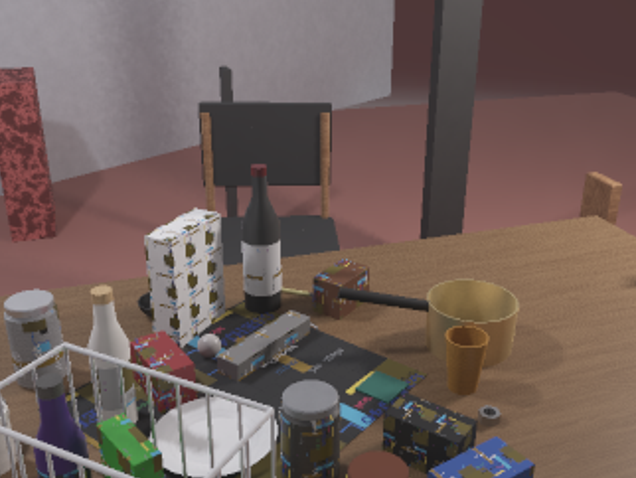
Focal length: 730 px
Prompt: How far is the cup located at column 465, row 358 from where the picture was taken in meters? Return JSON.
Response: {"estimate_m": 1.19}

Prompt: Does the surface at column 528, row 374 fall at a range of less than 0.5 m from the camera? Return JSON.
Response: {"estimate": false}

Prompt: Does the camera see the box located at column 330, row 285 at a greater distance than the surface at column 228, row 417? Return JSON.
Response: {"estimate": true}

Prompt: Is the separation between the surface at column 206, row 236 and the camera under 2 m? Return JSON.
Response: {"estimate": true}

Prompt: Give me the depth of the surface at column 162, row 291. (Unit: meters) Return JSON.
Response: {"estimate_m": 1.34}

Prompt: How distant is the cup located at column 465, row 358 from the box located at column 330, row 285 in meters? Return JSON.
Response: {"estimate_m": 0.35}

